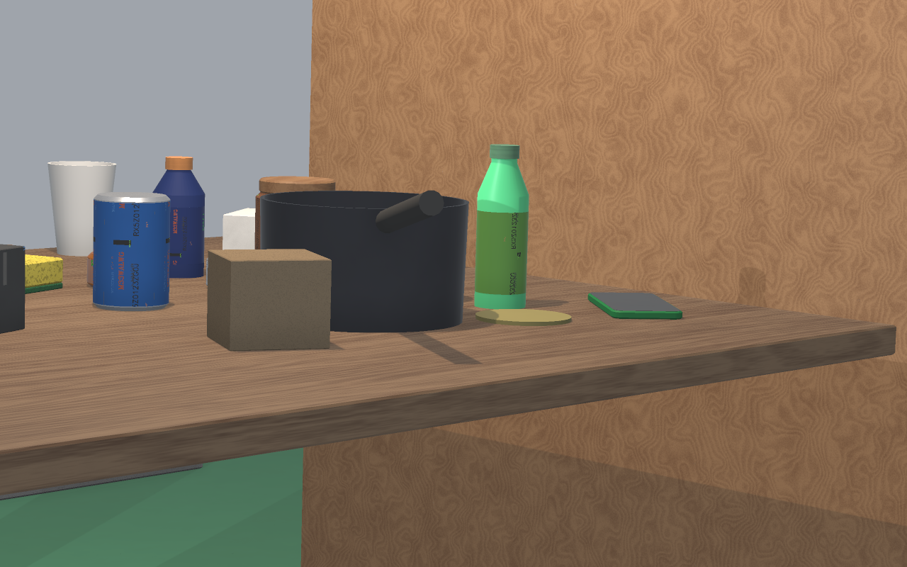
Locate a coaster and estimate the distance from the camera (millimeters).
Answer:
(523,317), 2196 millimeters

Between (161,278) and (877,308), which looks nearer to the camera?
(161,278)

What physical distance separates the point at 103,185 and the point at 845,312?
0.87m

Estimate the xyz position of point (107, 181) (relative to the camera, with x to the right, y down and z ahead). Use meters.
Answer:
(-0.404, -0.119, 2.647)

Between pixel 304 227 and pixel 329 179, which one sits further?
pixel 329 179

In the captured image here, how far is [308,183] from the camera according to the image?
241.1cm

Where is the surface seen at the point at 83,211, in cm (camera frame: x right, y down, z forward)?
(-43.1, -8.4, 263.6)

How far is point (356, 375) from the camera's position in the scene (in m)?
1.84

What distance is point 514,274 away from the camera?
227.8cm

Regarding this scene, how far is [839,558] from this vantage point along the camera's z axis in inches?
97.35

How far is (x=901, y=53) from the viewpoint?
7.792 feet

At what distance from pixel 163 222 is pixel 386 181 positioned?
76.5 cm

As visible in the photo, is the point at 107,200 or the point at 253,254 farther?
the point at 107,200

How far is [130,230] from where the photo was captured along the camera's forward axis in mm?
2174

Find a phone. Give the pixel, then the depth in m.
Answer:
[634,305], 2.272 m

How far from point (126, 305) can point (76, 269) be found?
349 millimetres

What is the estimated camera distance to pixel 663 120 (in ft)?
8.54

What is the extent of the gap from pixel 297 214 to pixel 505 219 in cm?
26.4

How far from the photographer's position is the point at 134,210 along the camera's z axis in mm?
2173
